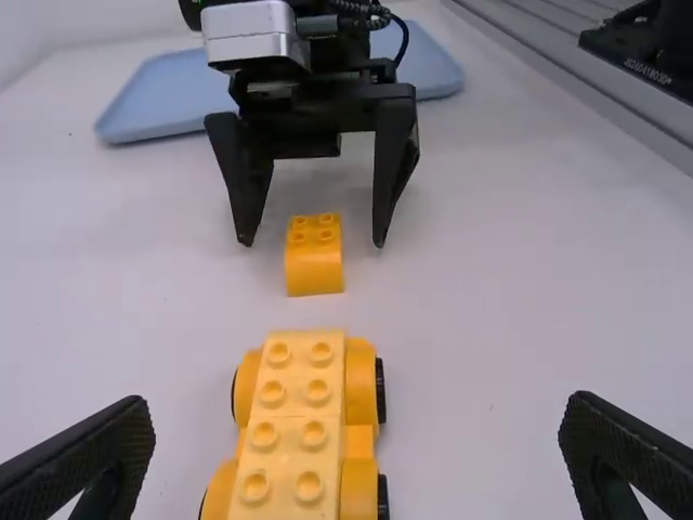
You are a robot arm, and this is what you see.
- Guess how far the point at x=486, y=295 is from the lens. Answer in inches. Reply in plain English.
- The point at x=486, y=295 lies at roughly 9.0 inches from the camera.
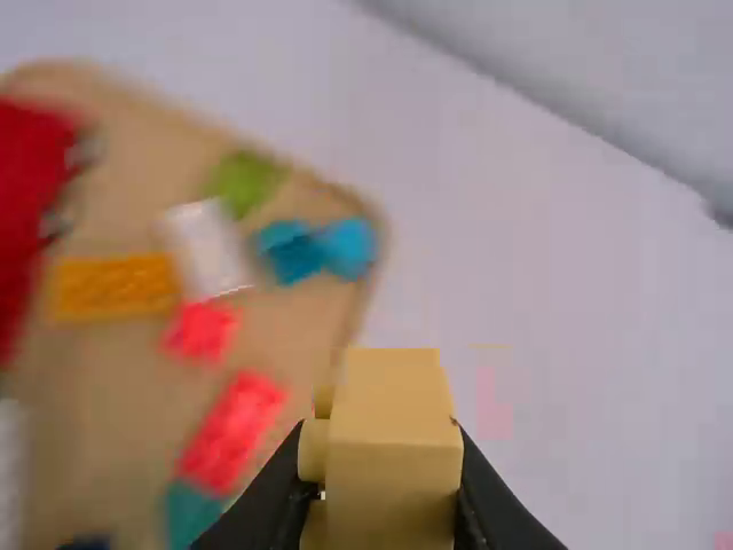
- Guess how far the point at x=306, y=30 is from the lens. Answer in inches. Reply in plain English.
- The point at x=306, y=30 lies at roughly 14.5 inches from the camera.
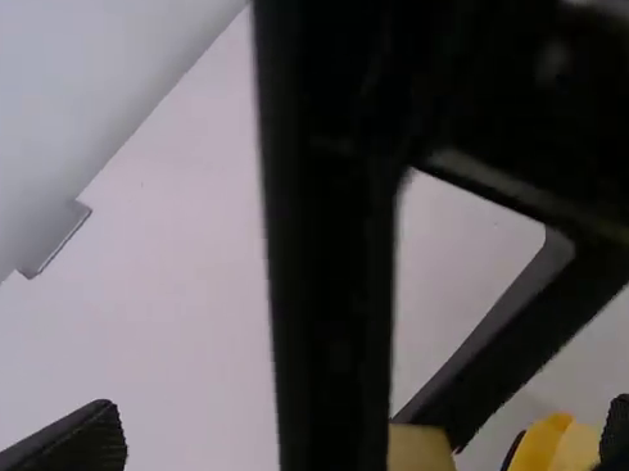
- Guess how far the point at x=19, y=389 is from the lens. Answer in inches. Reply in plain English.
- The point at x=19, y=389 lies at roughly 12.5 inches from the camera.
